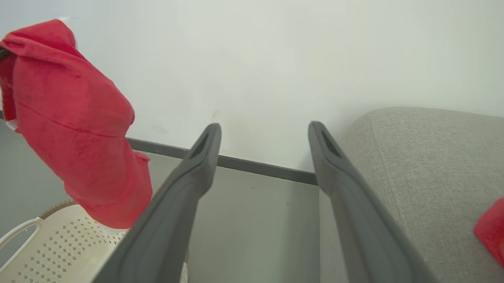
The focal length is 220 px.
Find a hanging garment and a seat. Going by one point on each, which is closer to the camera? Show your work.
Hanging garment: pixel (75, 127), depth ≈ 21.5 cm
Seat: pixel (436, 149), depth ≈ 25.1 cm
Compare the depths: 21.5 < 25.1
Answer: hanging garment
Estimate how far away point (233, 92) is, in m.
0.48
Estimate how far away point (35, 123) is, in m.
0.20
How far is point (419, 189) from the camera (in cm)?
21.6
